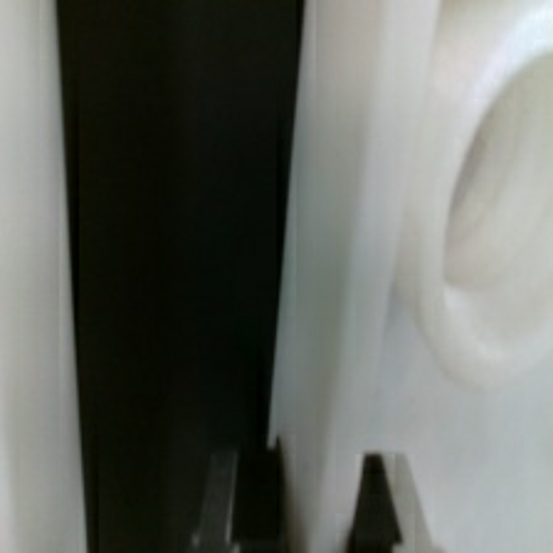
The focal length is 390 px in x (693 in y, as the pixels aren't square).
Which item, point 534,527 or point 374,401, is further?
point 534,527

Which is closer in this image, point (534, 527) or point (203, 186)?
point (203, 186)

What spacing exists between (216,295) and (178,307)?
1.0 cm

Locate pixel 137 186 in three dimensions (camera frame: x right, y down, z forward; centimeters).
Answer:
(-3.7, -1.2, 10.0)

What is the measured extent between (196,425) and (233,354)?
0.02 metres

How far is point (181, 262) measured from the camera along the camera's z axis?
0.346 ft

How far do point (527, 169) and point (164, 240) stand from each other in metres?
0.09

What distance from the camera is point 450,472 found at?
0.12m

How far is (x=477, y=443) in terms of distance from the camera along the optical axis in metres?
0.12

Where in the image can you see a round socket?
(507, 223)

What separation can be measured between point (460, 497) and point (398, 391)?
1.39 inches

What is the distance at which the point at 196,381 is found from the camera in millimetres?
112

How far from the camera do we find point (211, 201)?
0.10 m

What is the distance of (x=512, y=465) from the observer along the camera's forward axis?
4.77 inches

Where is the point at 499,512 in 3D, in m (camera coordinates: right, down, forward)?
(0.071, 0.044, 0.126)

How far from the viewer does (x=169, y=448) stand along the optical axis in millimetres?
115

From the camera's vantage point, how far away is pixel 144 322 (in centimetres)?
10.8
